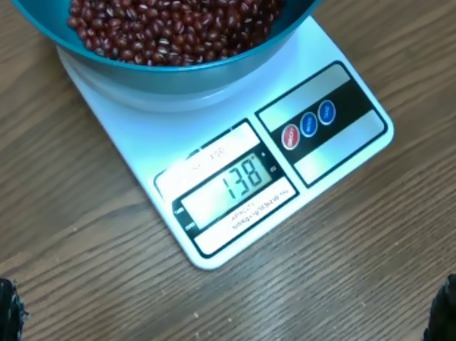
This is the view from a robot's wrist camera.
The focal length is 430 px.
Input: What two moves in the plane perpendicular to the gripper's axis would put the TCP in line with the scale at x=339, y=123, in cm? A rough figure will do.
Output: right 7 and down 3
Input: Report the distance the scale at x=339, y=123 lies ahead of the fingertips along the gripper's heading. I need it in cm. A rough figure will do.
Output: 18
